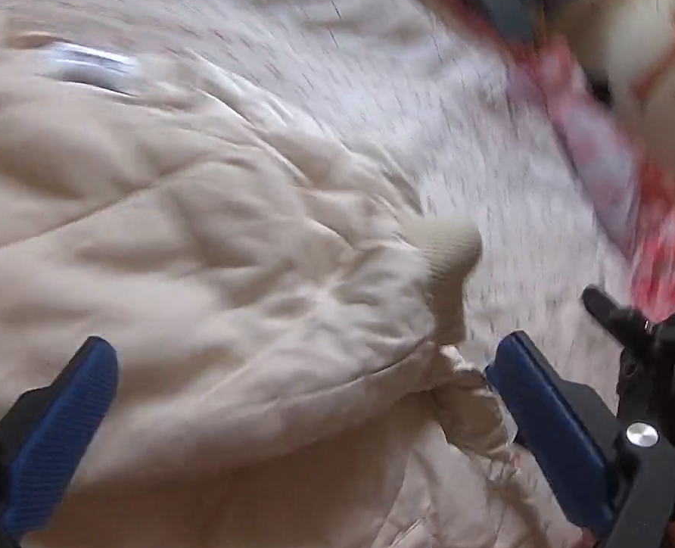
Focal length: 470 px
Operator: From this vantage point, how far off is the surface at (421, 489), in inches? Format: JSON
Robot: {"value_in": 10.5}
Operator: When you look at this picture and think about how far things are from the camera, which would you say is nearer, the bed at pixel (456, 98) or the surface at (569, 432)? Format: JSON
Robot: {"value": "surface at (569, 432)"}
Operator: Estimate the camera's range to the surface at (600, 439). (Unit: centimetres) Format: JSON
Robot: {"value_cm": 7.5}
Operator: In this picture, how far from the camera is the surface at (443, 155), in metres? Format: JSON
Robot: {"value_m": 0.573}
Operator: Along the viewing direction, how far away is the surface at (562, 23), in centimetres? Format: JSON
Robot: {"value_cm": 128.6}
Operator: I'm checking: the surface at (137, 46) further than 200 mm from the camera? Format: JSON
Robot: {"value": true}
